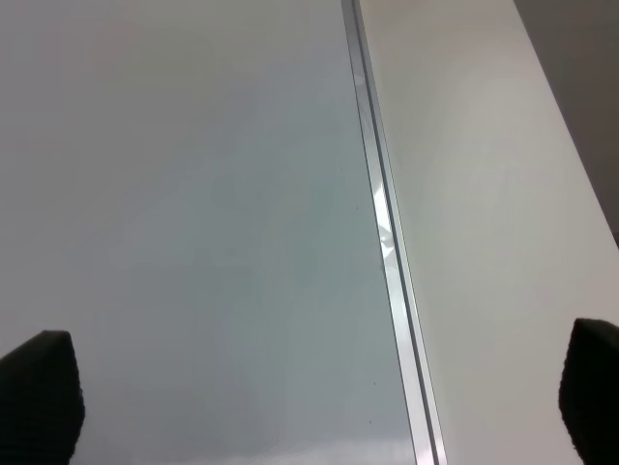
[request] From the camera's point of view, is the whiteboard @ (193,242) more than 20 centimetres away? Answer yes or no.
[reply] Yes
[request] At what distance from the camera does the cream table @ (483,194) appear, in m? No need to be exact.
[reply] Close to 0.46 metres.
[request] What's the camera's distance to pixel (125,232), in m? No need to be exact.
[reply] 0.43 metres or so.
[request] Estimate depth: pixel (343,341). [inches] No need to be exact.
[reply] Looks like 15 inches.
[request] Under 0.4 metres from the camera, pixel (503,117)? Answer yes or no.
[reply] No
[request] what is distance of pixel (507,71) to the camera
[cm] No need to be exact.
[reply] 56 centimetres or so.
